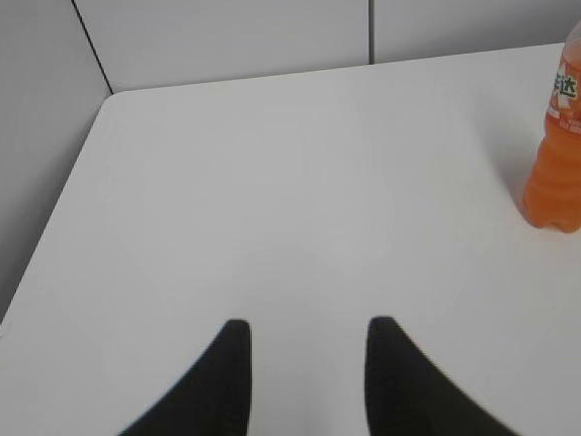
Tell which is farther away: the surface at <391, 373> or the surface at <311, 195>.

the surface at <311, 195>

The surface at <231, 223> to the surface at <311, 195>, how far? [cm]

9.0 centimeters

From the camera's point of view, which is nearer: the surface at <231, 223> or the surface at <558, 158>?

the surface at <558, 158>

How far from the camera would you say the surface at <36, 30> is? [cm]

58.7 centimeters

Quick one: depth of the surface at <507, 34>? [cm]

71.9 centimeters

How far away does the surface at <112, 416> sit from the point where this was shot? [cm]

38.4 centimeters

